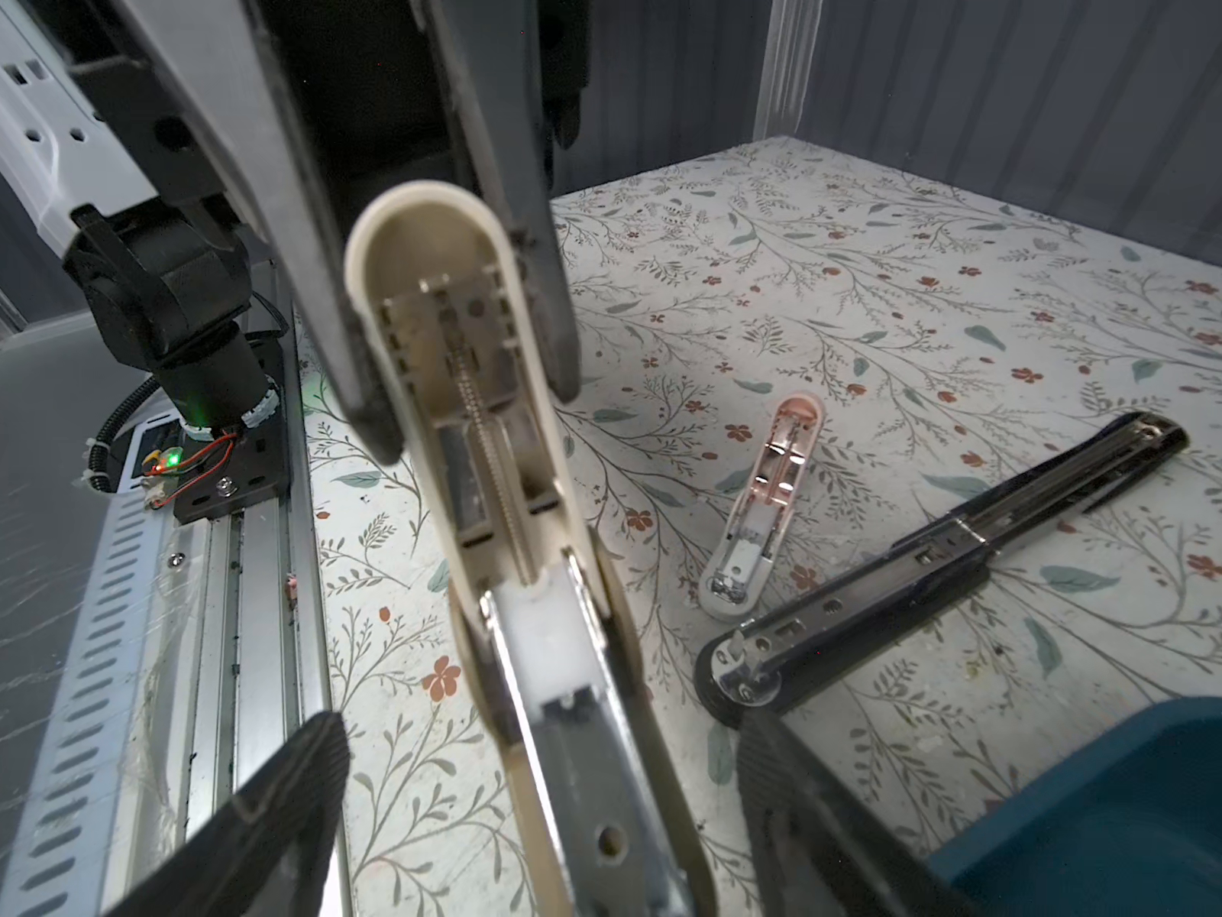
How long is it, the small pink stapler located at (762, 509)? Approx. 0.109 metres.
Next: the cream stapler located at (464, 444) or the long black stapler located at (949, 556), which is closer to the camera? The cream stapler.
